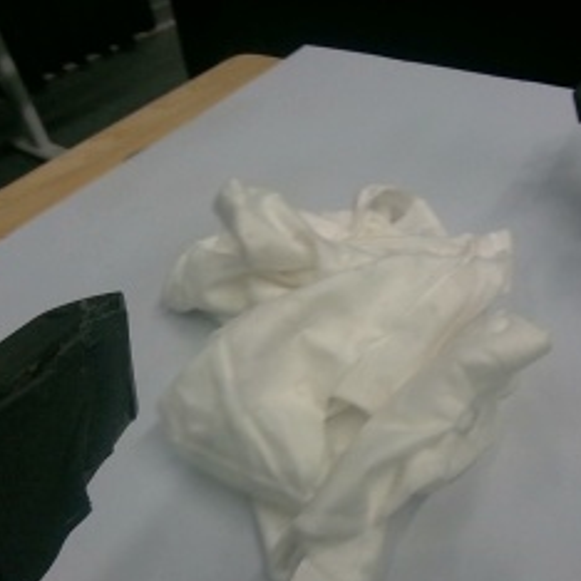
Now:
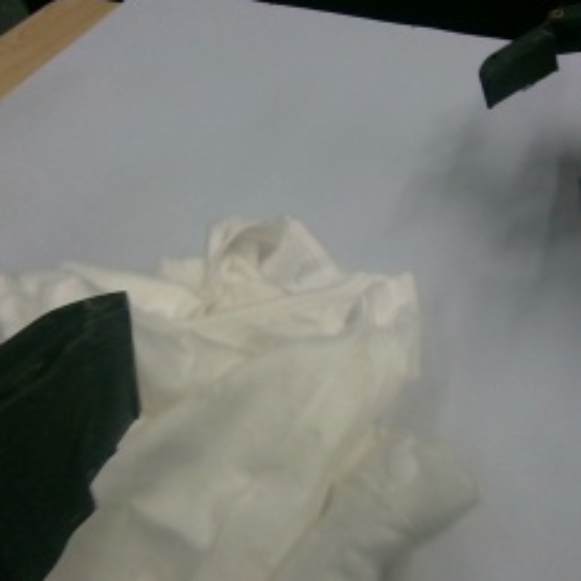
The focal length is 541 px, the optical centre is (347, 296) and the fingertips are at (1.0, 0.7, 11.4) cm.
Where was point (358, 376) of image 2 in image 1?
[465, 278]
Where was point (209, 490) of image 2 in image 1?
[354, 334]
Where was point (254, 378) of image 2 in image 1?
[391, 268]
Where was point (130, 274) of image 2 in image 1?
[304, 210]
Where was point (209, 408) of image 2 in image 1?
[360, 279]
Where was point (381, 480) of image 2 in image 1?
[480, 329]
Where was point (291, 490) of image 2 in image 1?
[413, 342]
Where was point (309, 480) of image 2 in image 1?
[426, 337]
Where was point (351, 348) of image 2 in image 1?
[461, 263]
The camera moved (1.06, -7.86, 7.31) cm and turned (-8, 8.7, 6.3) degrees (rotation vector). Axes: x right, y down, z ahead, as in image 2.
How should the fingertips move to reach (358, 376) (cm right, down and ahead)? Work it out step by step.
Same point in image 1: (465, 278)
Lens distortion: small
Without the rotation = (465, 278) rotated by (8, -8.7, -6.3) degrees = (375, 194)
Shift in y = 194 - 376 = -182 px
Pixels from centre = 194 - 296 = -102 px
Depth = (focal length * move down - pixels from centre * move ahead) / shift = (541 * (-7.86) - (-102) * 7.31) / (-182) = (-4252.26 - (-745.62)) / (-182) = -3506.64 / (-182) = 19.3 cm
Right of the camera = (x - centre x) * depth / focal length = (358 - 347) * 19.3 / 541 = 0.4 cm
Down from the camera = (y - centre y) * depth / focal length = (376 - 296) * 19.3 / 541 = 2.9 cm
From the fingertips = (right, down, depth) - fingertips = (0.4, 2.9, 19.3) - (1.0, 0.7, 11.4) = (-0.6, 2.2, 7.9) cm
Between the fingers? no
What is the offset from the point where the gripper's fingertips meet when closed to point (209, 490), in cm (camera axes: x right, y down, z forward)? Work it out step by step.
Same point in image 1: (354, 334)
Lens distortion: small
Without the rotation = (354, 334) rotated by (8, -8.7, -6.3) degrees = (271, 262)
Shift in y = 262 - 490 = -228 px
Pixels from centre = 262 - 296 = -34 px
Depth = (focal length * move down - pixels from centre * move ahead) / shift = (541 * (-7.86) - (-34) * 7.31) / (-228) = (-4252.26 - (-248.54)) / (-228) = -4003.72 / (-228) = 17.6 cm
Right of the camera = (x - centre x) * depth / focal length = (209 - 347) * 17.6 / 541 = -4.5 cm
Down from the camera = (y - centre y) * depth / focal length = (490 - 296) * 17.6 / 541 = 6.3 cm
From the fingertips = (right, down, depth) - fingertips = (-4.5, 6.3, 17.6) - (1.0, 0.7, 11.4) = (-5.5, 5.6, 6.2) cm
Between the fingers? no
